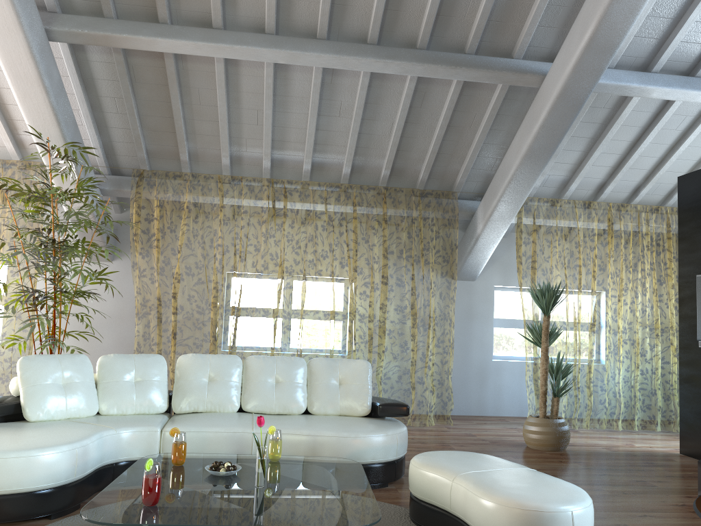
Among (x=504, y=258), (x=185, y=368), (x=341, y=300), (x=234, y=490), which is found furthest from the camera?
(x=341, y=300)

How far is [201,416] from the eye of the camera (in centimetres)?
413

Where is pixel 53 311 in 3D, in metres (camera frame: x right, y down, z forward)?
(-2.47, 0.40, 5.06)

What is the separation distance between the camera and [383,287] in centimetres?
1652

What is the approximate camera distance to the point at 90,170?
5.09 meters

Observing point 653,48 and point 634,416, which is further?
point 634,416

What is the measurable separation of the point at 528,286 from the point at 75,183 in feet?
31.0

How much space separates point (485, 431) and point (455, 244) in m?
6.75

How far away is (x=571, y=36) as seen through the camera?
15.6 feet

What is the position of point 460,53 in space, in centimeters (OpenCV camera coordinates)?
(94, -180, 521)

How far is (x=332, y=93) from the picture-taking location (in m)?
5.67

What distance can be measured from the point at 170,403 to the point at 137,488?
5.78 feet

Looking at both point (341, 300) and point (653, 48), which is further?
point (341, 300)

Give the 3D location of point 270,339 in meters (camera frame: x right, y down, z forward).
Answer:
(-1.61, 1.52, 12.12)

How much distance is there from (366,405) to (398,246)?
824 centimetres

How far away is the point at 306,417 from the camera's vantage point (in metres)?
4.31

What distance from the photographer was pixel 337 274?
12.4 meters

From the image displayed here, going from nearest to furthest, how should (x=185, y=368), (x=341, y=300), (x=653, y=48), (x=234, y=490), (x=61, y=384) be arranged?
(x=234, y=490) < (x=61, y=384) < (x=185, y=368) < (x=653, y=48) < (x=341, y=300)

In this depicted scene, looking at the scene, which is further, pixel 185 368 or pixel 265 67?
pixel 265 67

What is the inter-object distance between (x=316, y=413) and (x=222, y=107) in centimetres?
302

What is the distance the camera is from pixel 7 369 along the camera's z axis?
1244 centimetres

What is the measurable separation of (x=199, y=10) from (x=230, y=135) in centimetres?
144

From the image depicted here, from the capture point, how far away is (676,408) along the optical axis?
12887mm
